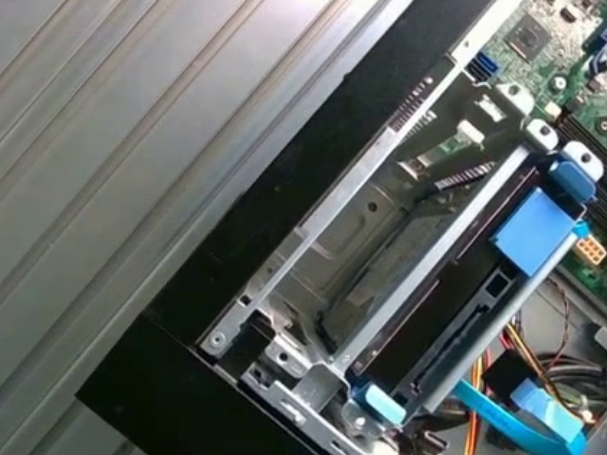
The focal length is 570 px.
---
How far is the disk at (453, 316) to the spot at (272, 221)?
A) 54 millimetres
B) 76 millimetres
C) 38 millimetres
B

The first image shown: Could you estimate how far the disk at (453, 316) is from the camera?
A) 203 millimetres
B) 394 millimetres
A

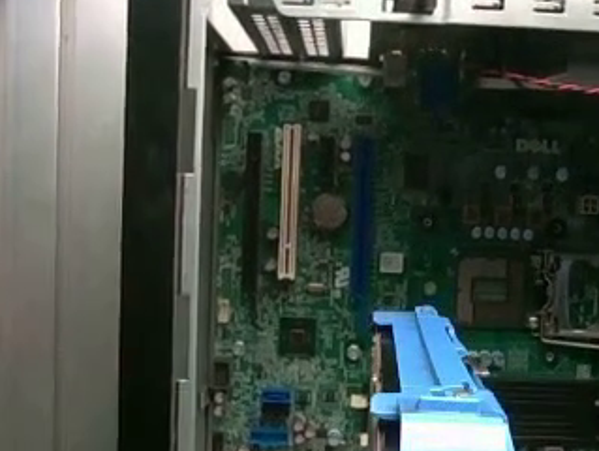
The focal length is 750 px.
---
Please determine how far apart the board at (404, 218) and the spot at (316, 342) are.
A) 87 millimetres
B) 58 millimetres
A

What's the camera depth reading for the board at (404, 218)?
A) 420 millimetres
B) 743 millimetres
A

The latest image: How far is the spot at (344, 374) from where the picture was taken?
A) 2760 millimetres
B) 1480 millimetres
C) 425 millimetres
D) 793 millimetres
C

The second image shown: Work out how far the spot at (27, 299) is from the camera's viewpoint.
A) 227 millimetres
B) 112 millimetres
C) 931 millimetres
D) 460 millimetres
D

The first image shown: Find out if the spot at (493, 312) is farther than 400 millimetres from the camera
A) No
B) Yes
A

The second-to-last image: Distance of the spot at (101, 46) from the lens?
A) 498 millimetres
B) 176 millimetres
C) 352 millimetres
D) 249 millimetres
C

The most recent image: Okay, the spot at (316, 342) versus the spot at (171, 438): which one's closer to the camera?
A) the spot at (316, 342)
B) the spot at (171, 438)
B

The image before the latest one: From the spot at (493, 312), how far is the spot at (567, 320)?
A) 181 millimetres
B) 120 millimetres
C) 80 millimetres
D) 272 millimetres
A

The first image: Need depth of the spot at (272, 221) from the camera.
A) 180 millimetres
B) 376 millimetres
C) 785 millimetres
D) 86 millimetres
A

